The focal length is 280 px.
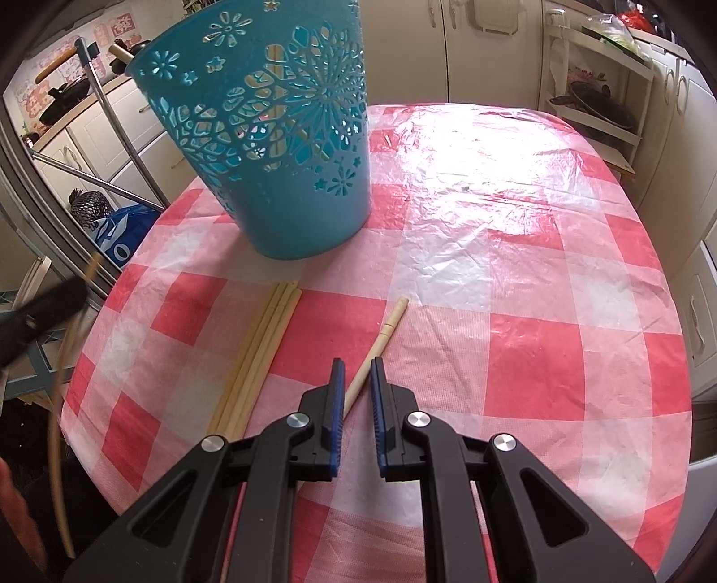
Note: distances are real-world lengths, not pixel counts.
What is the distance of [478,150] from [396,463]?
25.7 cm

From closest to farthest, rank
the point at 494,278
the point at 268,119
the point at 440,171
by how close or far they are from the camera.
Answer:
the point at 268,119, the point at 494,278, the point at 440,171

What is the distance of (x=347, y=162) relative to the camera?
0.437 feet

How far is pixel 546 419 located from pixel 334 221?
154 mm

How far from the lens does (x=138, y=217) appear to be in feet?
1.661

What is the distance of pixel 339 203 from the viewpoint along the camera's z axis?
14.9 cm

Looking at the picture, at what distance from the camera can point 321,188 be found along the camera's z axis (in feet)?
0.444

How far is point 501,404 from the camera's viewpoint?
0.105 meters

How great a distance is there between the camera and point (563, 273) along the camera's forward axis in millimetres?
133

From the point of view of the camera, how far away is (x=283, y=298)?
15.6cm

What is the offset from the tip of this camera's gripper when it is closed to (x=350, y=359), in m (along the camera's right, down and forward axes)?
(-0.005, -0.008, 0.002)

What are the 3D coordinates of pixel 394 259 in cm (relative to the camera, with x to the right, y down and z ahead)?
(2.1, -2.4, 16.0)

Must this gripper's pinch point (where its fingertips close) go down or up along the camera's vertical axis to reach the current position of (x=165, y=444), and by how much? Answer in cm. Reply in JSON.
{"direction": "down", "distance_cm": 4.7}

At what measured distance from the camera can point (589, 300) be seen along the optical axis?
12.0 cm

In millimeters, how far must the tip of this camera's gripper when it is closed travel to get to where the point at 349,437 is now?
30

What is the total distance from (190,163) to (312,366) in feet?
0.415

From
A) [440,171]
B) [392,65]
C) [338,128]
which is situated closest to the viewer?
[338,128]

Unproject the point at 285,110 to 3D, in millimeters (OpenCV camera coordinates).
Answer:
(-30, -79, 92)

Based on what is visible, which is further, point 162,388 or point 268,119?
point 162,388

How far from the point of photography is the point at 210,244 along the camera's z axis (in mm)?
198

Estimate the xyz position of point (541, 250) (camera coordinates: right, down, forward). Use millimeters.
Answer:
(115, -31, 144)

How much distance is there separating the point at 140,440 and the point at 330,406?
5.56 inches

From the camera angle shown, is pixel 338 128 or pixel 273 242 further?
pixel 273 242

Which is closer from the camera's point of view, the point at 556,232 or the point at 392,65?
the point at 556,232

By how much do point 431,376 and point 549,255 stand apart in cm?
10.8

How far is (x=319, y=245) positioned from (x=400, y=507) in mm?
148

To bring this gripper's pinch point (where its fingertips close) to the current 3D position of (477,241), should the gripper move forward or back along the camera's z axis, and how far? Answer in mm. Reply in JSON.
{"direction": "forward", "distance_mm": 27}
